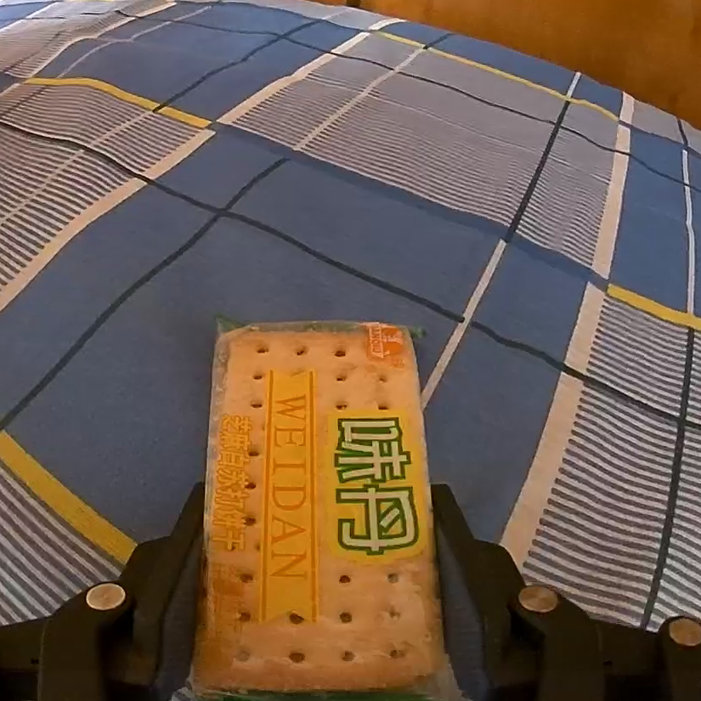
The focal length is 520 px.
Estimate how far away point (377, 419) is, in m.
0.113
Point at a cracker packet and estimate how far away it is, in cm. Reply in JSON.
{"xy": [319, 592], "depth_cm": 9.1}
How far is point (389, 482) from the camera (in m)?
0.105
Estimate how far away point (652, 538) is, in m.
0.114
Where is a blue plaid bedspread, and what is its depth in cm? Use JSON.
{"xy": [687, 393], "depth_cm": 14.1}
